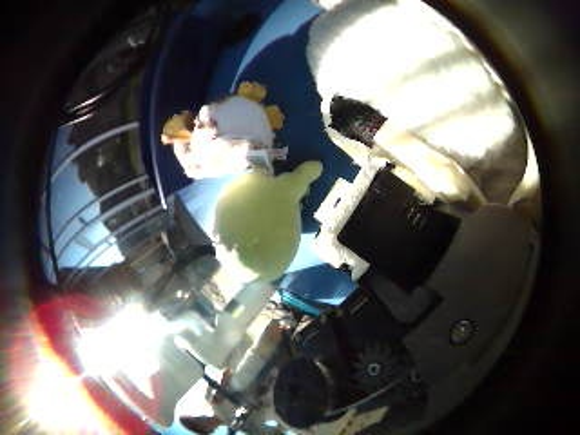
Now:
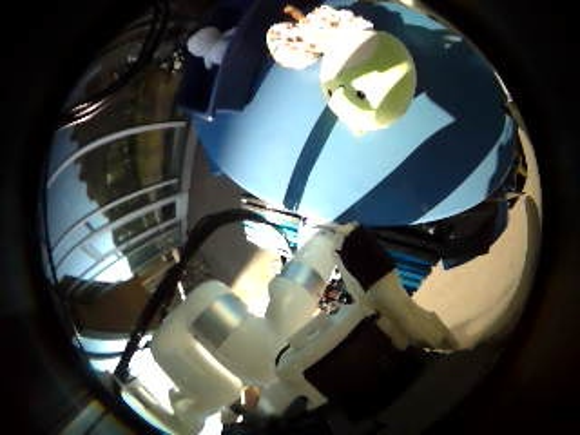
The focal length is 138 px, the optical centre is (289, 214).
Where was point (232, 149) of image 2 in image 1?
[194, 203]
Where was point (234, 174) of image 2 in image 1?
[199, 221]
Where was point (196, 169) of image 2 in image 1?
hidden
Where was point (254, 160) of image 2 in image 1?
[209, 220]
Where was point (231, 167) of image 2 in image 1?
[195, 215]
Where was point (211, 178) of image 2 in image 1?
hidden
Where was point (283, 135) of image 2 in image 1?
hidden
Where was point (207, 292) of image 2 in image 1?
[185, 318]
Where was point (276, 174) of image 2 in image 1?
hidden
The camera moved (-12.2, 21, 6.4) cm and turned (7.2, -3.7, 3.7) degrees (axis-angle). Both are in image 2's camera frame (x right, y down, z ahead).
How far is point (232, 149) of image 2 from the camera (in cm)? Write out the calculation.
Match in image 1: (194, 203)
Lens distortion: too large to triangulate
Depth by eye ≈ 33.5 cm
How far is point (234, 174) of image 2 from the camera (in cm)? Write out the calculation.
Match in image 1: (199, 221)
Lens distortion: too large to triangulate
Depth by eye ≈ 37.0 cm
